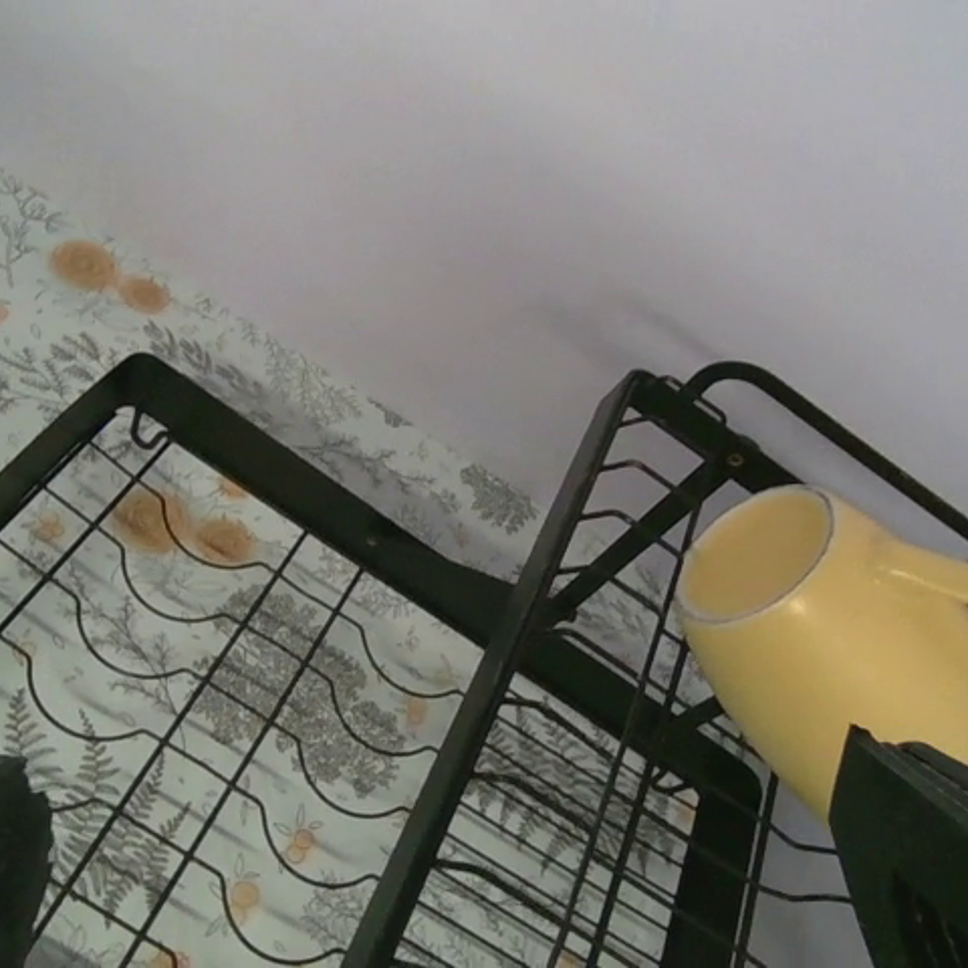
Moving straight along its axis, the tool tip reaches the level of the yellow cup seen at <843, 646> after 12.7 cm.
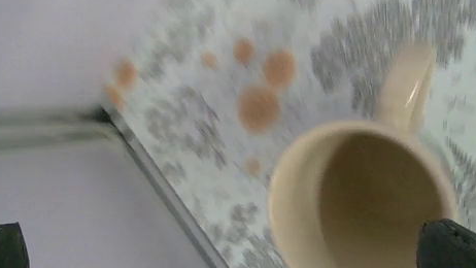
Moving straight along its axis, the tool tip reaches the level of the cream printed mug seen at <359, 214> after 16.6 cm.
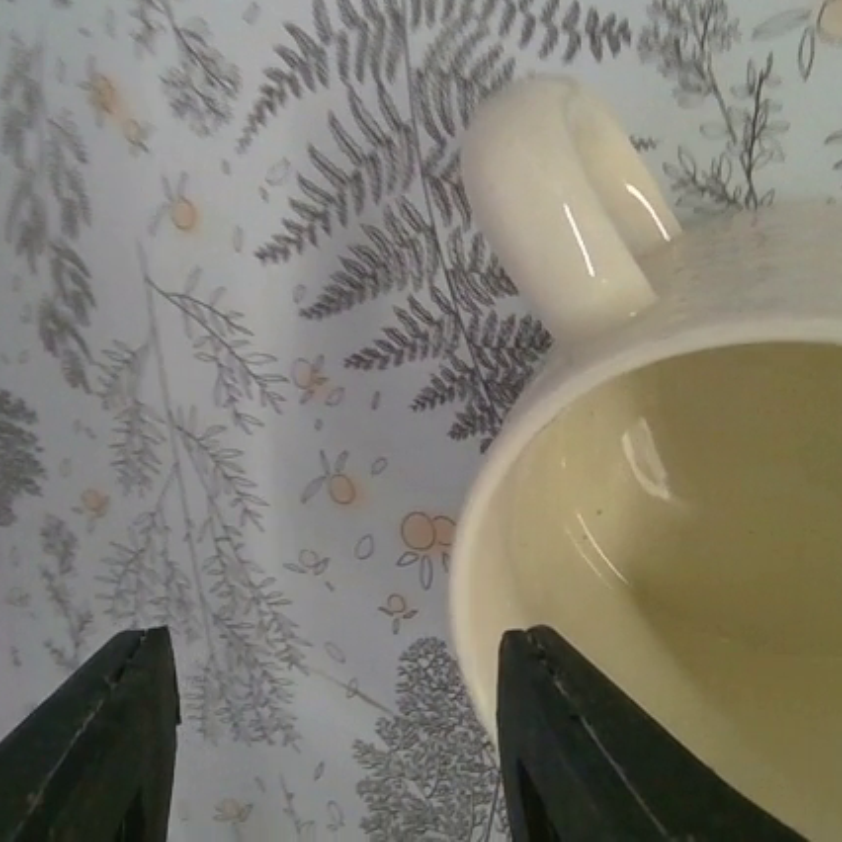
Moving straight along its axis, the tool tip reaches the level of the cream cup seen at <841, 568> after 7.3 cm.
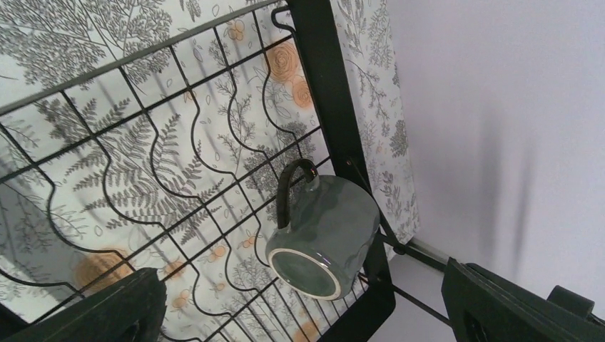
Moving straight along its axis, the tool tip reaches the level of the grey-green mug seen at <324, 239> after 13.4 cm.
